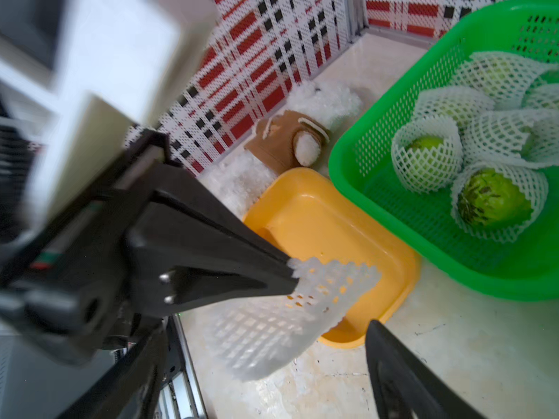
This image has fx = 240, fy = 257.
Sideways distance, fingertips to the plush bear near (286, 145), in mm? Answer: Right: 40 mm.
Distance the end effector must still advance to come level with the plush bear near (286, 145), in mm? Answer: 345 mm.
